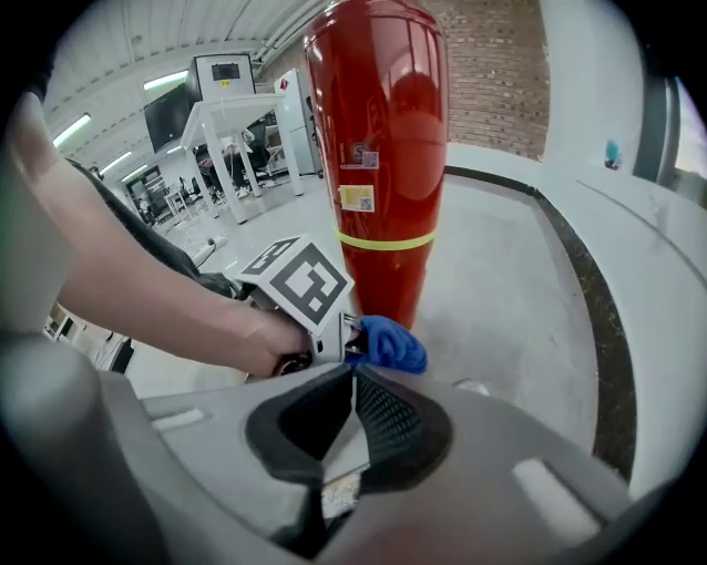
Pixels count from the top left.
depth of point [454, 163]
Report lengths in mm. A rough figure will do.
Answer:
~1388 mm.
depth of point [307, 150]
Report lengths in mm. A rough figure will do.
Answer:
~1872 mm.
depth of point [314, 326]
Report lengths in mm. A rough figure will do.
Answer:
~131 mm.
